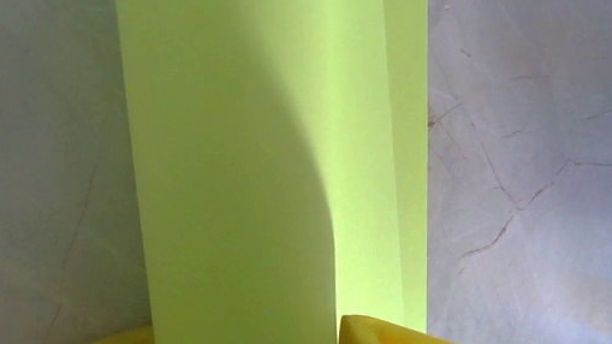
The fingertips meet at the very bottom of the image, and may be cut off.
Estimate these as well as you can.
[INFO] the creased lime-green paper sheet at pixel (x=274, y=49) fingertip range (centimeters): 6.0
